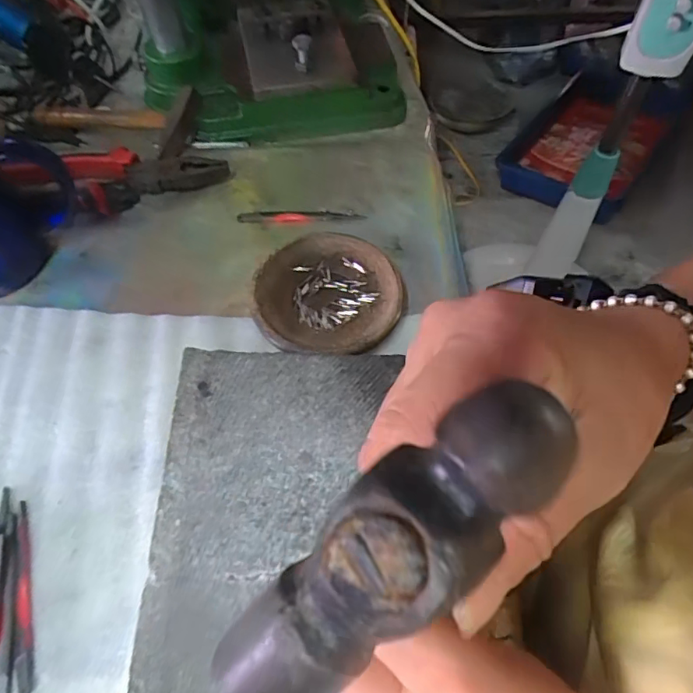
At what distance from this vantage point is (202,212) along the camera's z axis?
0.448 m

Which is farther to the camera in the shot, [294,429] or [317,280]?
[317,280]

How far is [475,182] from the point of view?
128.2 centimetres

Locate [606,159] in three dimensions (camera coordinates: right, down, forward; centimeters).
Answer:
(33.8, -24.4, 67.6)

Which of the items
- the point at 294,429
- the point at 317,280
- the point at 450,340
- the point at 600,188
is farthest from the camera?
the point at 600,188

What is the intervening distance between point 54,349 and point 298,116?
311 millimetres

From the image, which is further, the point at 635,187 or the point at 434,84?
the point at 434,84

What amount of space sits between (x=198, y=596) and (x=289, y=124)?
434 millimetres

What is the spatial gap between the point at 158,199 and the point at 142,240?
0.048m

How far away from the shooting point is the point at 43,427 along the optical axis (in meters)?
0.348

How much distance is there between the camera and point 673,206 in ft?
3.220

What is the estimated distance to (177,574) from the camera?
24.5 cm

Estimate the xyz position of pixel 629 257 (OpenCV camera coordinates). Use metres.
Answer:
(0.579, -0.182, 1.062)

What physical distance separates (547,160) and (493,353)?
1303mm

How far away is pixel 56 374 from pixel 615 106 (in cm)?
147.0

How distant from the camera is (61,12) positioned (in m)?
0.622

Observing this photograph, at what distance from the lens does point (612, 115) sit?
1.355 metres

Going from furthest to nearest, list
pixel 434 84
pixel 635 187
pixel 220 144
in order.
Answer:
1. pixel 434 84
2. pixel 635 187
3. pixel 220 144

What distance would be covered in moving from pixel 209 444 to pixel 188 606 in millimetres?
78

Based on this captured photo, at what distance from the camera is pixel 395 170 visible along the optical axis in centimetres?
46.7

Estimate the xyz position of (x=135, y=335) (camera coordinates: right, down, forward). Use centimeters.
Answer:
(-15.7, -0.8, 38.6)

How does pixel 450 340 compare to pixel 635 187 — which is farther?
pixel 635 187

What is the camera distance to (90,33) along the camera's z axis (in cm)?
61.3
